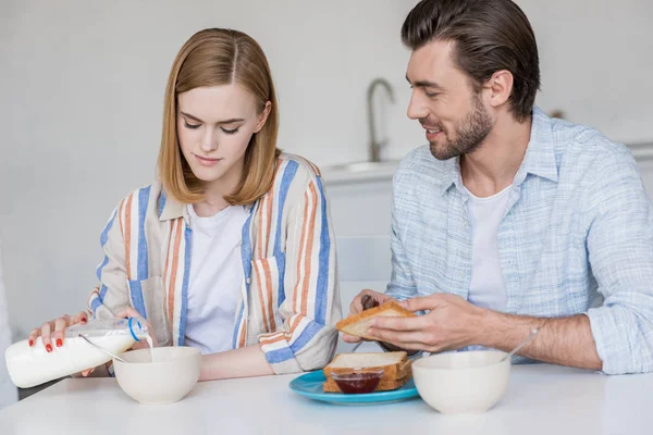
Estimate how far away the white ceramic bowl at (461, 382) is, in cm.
127.1
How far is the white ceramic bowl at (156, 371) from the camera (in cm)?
147.3
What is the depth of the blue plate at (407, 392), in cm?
137.7
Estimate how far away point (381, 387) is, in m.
1.428
